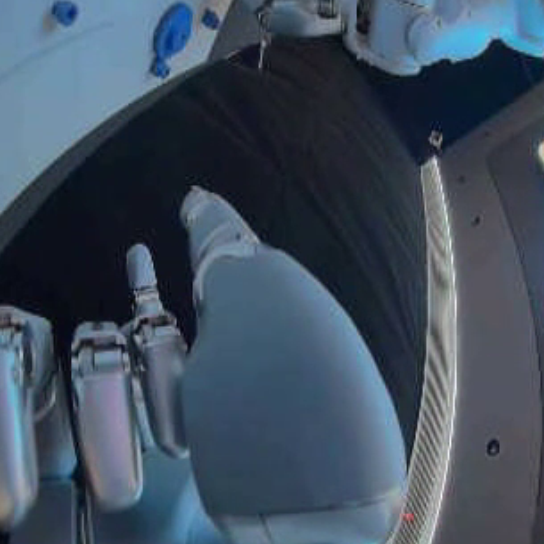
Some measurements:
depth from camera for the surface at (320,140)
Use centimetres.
About 118.9 cm from the camera.
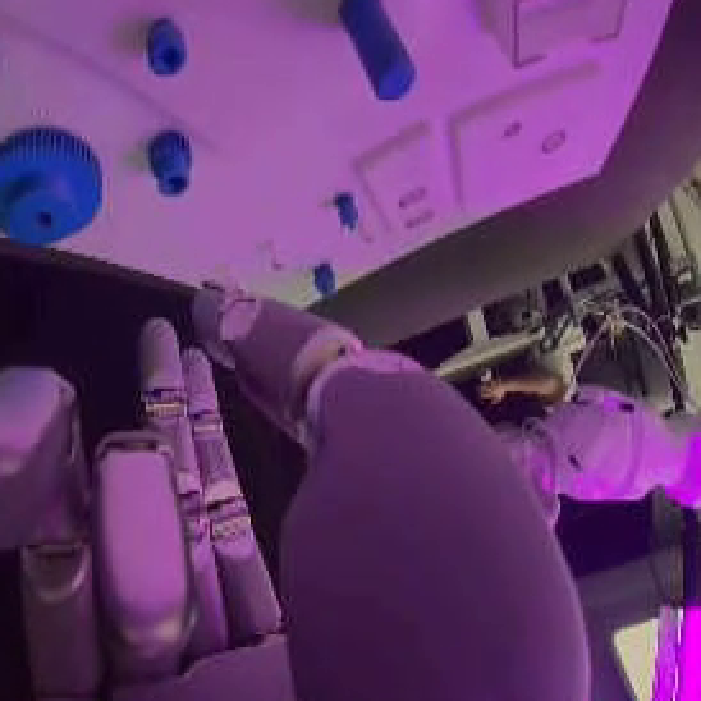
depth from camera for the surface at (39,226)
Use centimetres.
About 12.3 cm from the camera.
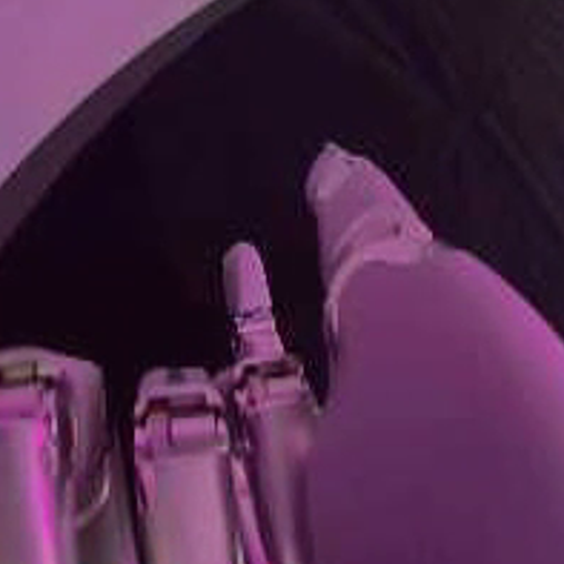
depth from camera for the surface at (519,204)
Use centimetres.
About 82.7 cm from the camera.
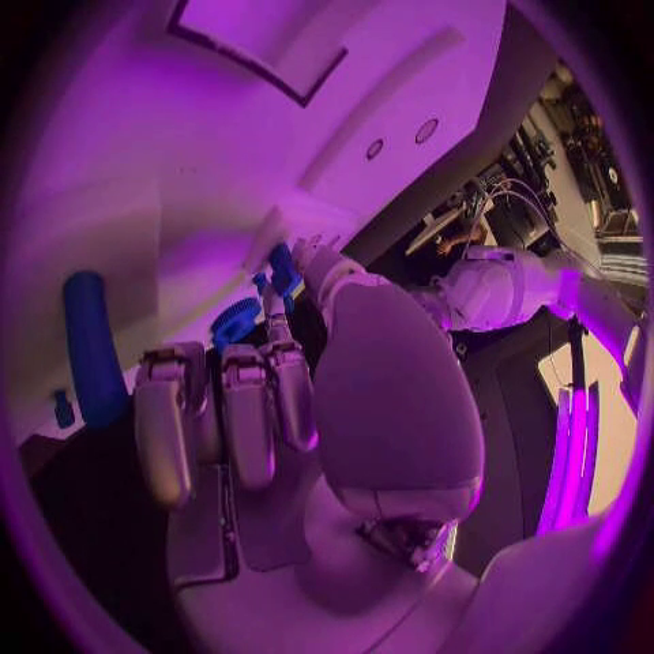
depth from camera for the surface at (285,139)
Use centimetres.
About 6.1 cm from the camera.
